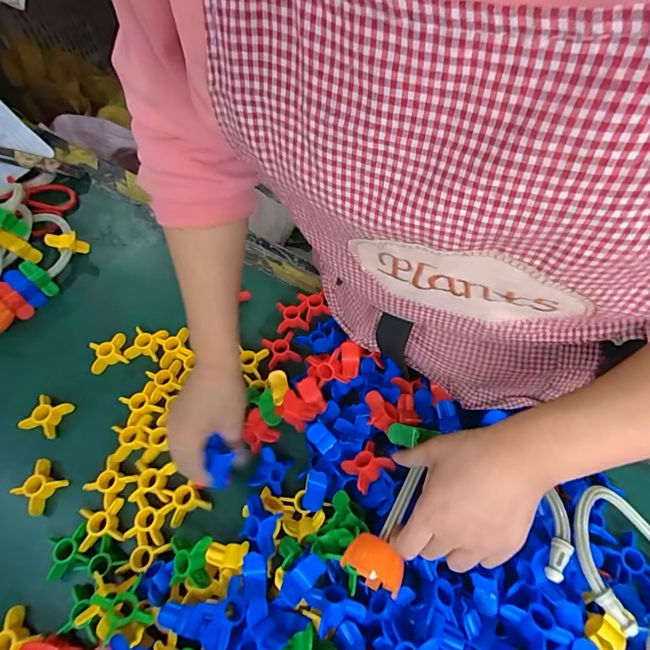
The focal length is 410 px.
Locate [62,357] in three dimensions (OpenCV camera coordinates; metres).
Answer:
(-0.326, 0.040, 0.521)

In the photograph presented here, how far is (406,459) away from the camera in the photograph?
349 millimetres

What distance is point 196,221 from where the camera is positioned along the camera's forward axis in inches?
13.27

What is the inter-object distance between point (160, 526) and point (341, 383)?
0.236 m

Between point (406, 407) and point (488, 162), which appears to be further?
point (406, 407)

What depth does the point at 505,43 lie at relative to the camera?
12.3 cm

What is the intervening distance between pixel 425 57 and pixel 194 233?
9.82 inches

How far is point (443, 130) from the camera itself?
0.152 metres

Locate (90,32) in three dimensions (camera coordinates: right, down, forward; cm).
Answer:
(-81.4, -101.4, 142.8)

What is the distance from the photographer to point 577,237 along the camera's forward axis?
151 mm

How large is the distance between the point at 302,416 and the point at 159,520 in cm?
17.6

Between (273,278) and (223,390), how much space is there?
241mm

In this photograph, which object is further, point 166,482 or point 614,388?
point 166,482

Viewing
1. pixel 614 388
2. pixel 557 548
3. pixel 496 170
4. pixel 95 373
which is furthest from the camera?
pixel 95 373

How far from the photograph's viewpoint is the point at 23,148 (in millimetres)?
696

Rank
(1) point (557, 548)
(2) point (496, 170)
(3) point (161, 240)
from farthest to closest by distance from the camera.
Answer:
1. (3) point (161, 240)
2. (1) point (557, 548)
3. (2) point (496, 170)

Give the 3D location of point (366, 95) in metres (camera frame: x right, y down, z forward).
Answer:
(0.016, -0.088, 0.155)

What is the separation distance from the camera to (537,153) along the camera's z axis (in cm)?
13.3

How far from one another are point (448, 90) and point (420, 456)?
272mm

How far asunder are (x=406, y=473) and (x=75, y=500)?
36.1cm

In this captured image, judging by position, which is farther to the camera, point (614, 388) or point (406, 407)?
point (406, 407)

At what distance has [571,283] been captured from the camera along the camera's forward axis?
0.177m

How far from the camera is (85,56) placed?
1.412 metres
